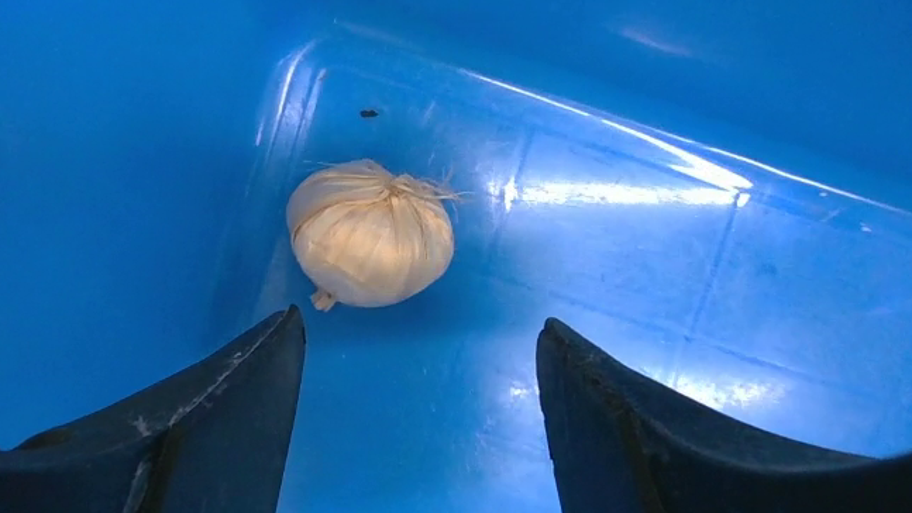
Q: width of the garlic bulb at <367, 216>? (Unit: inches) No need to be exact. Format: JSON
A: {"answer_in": 2}
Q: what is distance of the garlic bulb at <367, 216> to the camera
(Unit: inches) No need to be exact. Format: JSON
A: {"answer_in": 7}
